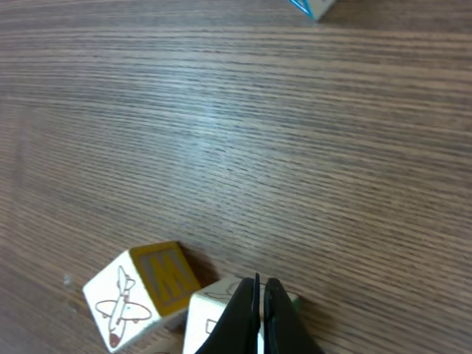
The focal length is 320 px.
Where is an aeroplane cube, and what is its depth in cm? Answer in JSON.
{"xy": [139, 291], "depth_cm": 11.6}
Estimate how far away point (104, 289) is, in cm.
12.3
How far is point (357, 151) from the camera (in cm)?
11.7
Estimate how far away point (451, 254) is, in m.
0.10
